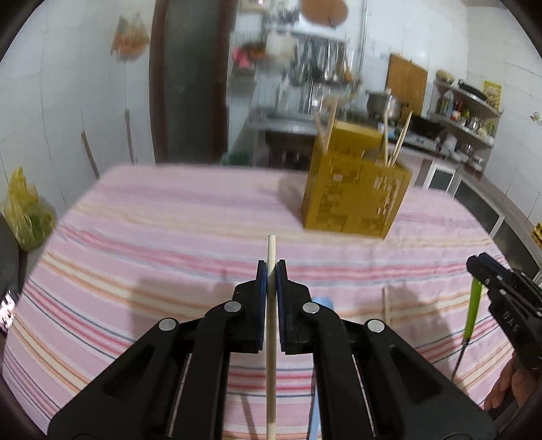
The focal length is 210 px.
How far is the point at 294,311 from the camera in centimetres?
7.5

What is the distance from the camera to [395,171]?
0.262 metres

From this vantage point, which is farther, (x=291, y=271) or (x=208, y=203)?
(x=208, y=203)

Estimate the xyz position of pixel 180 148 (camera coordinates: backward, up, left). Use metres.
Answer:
(-1.556, 0.554, 0.748)

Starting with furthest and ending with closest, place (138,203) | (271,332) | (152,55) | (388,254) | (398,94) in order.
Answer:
(398,94) > (152,55) > (138,203) > (388,254) > (271,332)

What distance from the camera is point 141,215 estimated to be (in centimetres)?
30.5

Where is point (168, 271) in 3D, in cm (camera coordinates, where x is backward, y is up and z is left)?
(-23.3, -7.0, 12.8)

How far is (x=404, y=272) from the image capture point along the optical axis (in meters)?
0.262

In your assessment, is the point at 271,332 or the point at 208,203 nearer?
the point at 271,332

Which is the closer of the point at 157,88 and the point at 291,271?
the point at 291,271

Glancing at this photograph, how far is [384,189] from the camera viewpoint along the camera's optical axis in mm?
279

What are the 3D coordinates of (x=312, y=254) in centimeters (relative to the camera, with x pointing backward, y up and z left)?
(-28.5, -5.4, -5.8)

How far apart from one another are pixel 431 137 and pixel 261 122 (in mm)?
1221

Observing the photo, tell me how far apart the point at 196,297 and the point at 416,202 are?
0.515m

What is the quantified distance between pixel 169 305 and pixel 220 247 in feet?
0.352

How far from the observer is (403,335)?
18.3 cm

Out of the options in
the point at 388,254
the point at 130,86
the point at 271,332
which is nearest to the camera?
the point at 271,332

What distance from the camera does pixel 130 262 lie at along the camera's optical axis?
0.753 feet

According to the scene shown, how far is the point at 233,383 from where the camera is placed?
14.2 cm

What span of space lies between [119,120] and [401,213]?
6.026ft

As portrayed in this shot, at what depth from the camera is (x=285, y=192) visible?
410mm

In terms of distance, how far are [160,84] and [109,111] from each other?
0.448 metres

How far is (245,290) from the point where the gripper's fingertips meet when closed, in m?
0.043

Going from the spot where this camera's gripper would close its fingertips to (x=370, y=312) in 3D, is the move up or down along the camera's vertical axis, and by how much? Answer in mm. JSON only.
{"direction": "down", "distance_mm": 82}

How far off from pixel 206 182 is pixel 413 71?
1.882m

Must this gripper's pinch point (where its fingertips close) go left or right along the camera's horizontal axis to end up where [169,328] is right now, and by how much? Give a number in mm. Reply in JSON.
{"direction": "left", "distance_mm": 35}

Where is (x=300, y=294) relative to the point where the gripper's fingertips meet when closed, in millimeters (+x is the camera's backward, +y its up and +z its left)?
(43, 0, -14)
